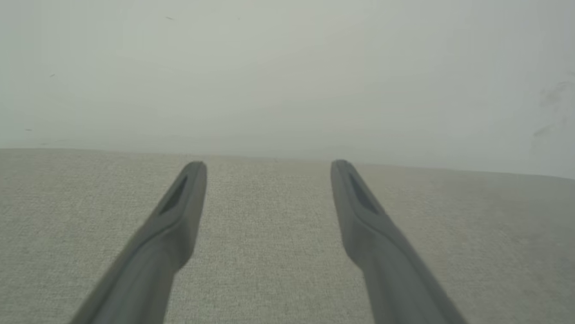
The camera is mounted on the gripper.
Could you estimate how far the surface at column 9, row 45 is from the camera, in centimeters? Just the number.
50.9
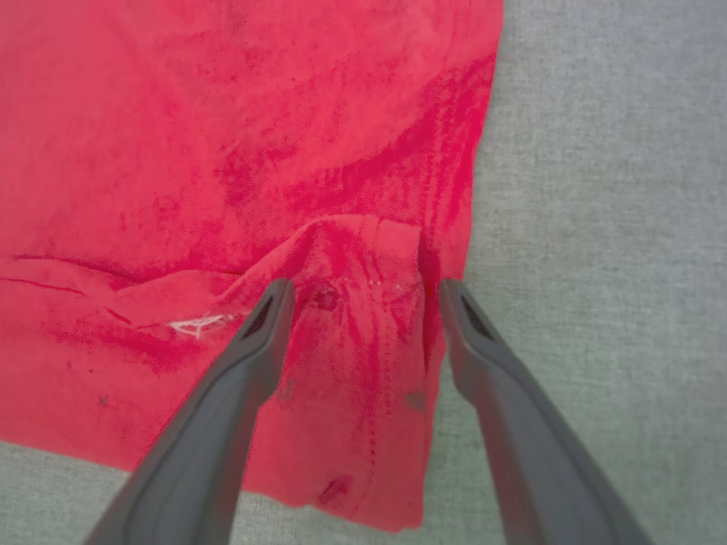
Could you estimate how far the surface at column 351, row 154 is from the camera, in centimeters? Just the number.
13.1
